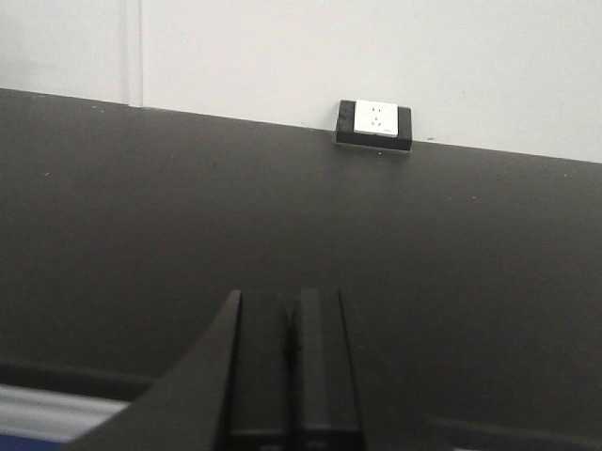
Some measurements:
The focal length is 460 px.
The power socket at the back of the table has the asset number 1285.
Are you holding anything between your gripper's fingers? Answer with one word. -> No
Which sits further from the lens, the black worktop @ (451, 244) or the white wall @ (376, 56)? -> the white wall
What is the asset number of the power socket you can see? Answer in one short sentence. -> The power socket's asset number is 1285.
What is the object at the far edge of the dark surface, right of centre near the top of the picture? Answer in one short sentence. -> It is a white power socket mounted on a black box.
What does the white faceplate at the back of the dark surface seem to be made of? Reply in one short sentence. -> It seems to be made of plastic.
